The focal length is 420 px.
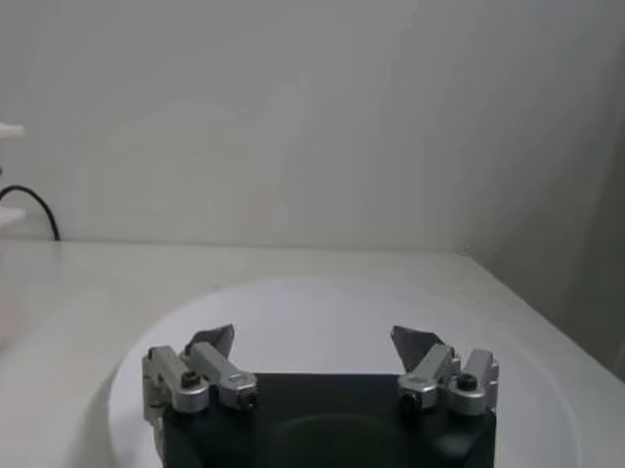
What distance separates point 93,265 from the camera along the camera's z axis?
21.54 inches

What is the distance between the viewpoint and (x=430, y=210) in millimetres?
648

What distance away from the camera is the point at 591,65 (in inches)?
23.24

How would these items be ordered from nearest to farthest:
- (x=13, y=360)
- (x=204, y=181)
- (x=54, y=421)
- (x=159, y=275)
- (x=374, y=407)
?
(x=374, y=407), (x=54, y=421), (x=13, y=360), (x=159, y=275), (x=204, y=181)

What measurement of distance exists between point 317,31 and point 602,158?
461mm

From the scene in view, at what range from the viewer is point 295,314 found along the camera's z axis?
425 mm

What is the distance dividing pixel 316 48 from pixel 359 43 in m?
0.059

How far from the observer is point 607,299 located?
71.3cm

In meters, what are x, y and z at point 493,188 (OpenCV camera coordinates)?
(0.273, -0.068, 0.642)

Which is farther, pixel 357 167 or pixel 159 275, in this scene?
pixel 357 167

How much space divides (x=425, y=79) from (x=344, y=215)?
8.80 inches

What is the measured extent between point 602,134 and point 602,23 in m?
0.149

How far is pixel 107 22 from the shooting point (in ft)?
1.771

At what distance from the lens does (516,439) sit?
0.274 metres

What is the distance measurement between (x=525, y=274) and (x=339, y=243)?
1.021 ft

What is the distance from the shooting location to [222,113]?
22.96 inches

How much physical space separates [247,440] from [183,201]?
0.539m

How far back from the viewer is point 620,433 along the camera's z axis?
303 millimetres

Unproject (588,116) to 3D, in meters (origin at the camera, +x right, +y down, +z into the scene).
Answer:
(0.397, -0.169, 0.613)

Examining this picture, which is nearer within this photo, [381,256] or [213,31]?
[213,31]

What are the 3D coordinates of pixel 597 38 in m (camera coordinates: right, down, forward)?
(0.386, -0.265, 0.579)

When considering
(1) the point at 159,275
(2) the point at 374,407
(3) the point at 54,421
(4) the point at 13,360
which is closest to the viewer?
(2) the point at 374,407
